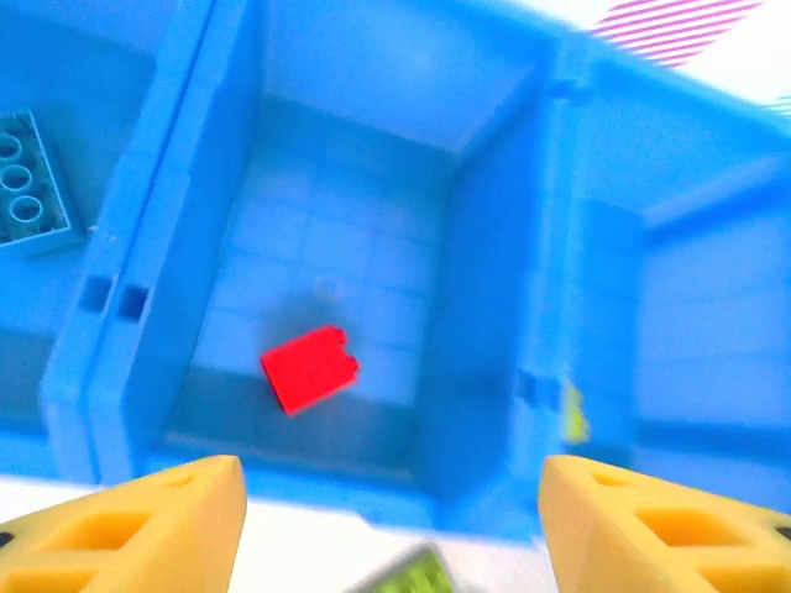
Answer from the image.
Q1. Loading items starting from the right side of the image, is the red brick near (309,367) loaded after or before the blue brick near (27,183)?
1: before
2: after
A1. 1

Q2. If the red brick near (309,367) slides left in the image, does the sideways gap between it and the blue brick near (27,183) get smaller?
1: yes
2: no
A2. 1

